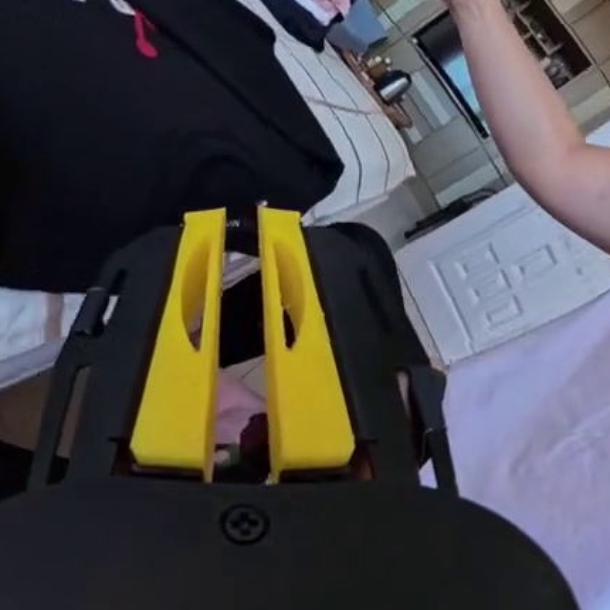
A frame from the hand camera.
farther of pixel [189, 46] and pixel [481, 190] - Pixel [481, 190].
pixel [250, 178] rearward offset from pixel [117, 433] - 280 millimeters.
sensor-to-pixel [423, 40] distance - 3354 millimeters.
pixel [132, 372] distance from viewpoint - 73 millimeters.
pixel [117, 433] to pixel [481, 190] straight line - 4106 millimeters.
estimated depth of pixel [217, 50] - 375 millimeters.
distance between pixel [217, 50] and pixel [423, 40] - 3983 millimeters.
